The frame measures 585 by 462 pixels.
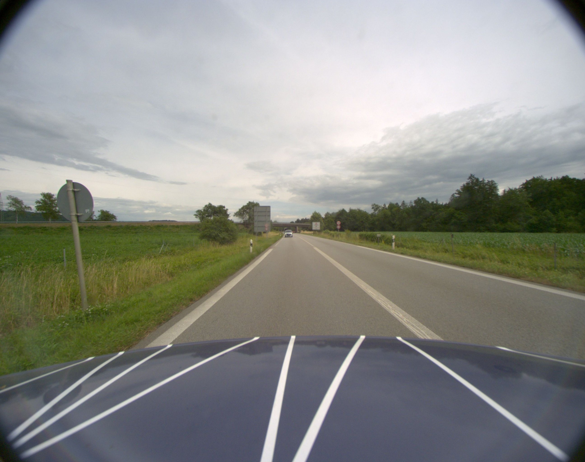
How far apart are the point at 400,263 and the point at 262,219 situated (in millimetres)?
30934

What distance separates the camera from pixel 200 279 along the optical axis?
669 cm

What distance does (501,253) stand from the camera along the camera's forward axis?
13890mm

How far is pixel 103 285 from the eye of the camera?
6.96m

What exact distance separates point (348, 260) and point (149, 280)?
29.5 feet

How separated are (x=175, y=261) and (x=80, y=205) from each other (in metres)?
9.69

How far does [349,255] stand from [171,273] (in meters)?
9.79

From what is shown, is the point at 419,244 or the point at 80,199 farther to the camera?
the point at 419,244

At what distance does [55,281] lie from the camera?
7.24 meters

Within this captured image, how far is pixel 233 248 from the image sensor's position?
22.0 metres

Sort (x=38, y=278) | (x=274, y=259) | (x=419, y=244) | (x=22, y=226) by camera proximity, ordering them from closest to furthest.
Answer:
(x=38, y=278) → (x=274, y=259) → (x=419, y=244) → (x=22, y=226)

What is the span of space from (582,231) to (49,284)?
13333cm

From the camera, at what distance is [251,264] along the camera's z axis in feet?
34.8

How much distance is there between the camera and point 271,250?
1729 cm

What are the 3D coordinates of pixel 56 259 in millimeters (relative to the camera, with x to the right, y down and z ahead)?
(-15980, 1755, 13818)

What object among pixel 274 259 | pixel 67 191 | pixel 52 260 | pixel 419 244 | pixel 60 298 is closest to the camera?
pixel 67 191

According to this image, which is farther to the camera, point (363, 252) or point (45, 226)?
point (45, 226)

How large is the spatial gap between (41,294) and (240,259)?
6584 mm

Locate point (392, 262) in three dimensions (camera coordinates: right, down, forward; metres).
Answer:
(4.69, 1.39, 9.75)

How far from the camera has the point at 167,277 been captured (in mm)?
9173

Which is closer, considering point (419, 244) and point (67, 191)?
point (67, 191)

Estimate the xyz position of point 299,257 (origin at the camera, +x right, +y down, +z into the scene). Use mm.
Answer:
(359, 1474, 12278)

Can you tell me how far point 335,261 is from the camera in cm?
1063
